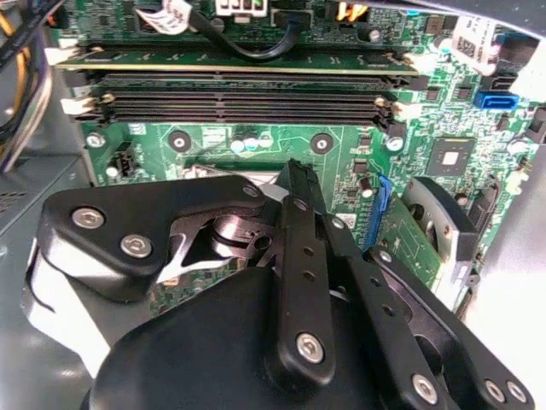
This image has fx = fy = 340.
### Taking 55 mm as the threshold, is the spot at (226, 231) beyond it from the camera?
yes

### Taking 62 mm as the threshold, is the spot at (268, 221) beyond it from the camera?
yes

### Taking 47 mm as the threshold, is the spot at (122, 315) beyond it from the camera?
yes

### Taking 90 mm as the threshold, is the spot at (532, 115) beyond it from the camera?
yes

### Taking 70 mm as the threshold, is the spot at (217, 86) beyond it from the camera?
yes

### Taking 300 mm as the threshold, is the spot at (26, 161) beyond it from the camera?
no

